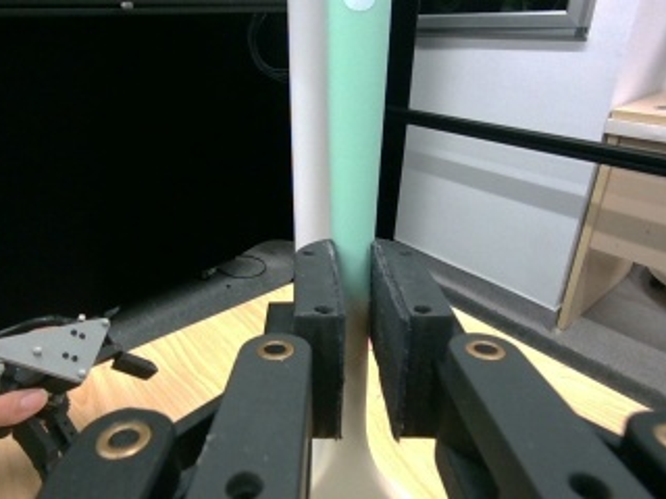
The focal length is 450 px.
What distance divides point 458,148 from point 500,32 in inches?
16.15

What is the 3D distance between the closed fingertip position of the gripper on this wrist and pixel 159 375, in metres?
0.495

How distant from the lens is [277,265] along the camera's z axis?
6.565 ft

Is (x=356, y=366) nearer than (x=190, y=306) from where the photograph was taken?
Yes

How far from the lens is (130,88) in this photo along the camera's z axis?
1.366 meters

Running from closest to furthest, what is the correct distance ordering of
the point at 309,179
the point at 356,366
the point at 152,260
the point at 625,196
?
the point at 356,366 < the point at 309,179 < the point at 625,196 < the point at 152,260

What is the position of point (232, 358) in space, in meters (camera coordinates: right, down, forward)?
(-0.128, 0.138, 0.565)

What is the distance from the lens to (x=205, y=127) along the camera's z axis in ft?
5.222

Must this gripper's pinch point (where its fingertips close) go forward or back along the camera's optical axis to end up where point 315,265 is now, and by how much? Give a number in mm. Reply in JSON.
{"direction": "back", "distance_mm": 22}

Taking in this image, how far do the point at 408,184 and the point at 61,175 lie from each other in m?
1.296

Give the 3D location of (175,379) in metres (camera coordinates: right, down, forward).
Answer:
(-0.188, 0.155, 0.531)

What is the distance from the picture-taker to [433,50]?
162.9 cm

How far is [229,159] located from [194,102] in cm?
25.4

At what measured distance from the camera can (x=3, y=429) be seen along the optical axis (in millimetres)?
384

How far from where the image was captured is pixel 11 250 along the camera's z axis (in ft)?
4.268

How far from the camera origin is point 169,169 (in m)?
1.557

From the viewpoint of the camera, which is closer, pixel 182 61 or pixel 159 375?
pixel 159 375

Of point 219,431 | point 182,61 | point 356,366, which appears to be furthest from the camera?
point 182,61

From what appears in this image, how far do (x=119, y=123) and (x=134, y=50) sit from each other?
22.3 cm

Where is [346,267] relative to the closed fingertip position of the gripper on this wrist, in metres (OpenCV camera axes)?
(-0.001, -0.003, -0.013)

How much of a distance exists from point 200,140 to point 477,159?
3.265 ft

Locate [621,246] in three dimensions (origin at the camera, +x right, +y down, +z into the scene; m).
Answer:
(0.867, -0.009, 1.394)

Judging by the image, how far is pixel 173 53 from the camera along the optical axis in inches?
55.92

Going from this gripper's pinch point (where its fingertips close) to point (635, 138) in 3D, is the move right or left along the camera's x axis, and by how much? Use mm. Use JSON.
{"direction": "right", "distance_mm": 803}

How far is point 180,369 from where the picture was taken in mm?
546

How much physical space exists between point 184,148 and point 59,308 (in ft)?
2.244

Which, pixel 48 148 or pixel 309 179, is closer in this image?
pixel 309 179
